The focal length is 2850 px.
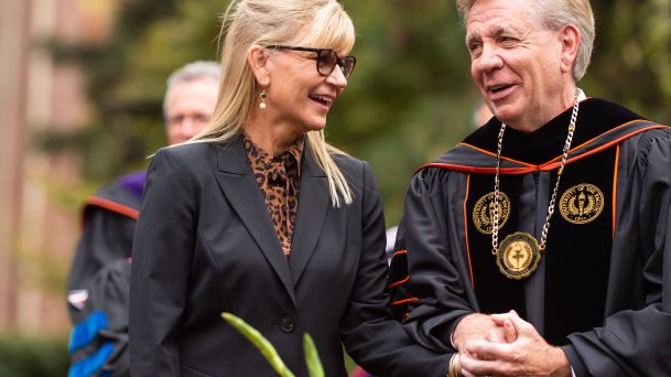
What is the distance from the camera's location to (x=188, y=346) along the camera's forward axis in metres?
9.07

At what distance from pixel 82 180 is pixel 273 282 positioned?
2801 cm

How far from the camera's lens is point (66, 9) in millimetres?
53894

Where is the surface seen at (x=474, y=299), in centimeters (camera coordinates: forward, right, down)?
(952, 46, 37)

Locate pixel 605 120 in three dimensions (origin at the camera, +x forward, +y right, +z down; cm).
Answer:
(950, 90, -23)

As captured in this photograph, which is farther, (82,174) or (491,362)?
(82,174)

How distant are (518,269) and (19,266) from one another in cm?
3982

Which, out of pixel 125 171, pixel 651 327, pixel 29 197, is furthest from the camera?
pixel 29 197

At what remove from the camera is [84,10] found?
53.8 meters

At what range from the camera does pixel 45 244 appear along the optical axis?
156ft

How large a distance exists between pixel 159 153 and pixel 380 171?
15947 mm

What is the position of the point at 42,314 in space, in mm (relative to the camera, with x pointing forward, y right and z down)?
(53153, -5460, 2350)

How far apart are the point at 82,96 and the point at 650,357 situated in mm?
30692

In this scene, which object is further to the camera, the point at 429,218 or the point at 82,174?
the point at 82,174

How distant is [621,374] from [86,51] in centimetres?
3044

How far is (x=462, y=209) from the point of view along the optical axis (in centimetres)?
981

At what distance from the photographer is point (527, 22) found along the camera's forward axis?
9.34 metres

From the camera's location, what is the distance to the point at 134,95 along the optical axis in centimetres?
3357

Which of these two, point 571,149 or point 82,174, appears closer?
point 571,149

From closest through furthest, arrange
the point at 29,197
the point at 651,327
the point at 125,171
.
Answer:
the point at 651,327 → the point at 125,171 → the point at 29,197

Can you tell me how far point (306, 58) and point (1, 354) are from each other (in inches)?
1068

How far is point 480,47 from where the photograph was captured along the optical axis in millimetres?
9529

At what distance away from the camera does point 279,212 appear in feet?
30.7
